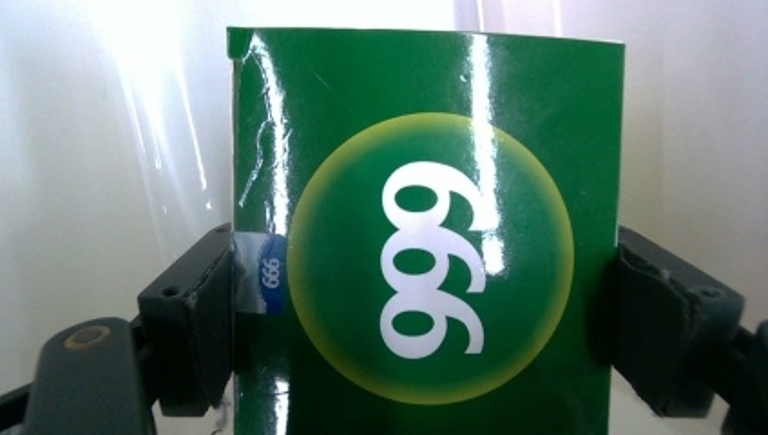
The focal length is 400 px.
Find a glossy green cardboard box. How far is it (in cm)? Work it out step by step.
Pixel: (428, 140)
Opposite edges: (236, 231), (614, 231)
Size in the image = 614 - 236 = 378 px
True size ≈ 6.8 cm
Depth = focal length × true size / size in the image = 400 × 6.8 / 378 = 7.2 cm
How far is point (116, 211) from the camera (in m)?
0.159
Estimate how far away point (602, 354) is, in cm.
7.4
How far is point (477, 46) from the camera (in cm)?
6.5
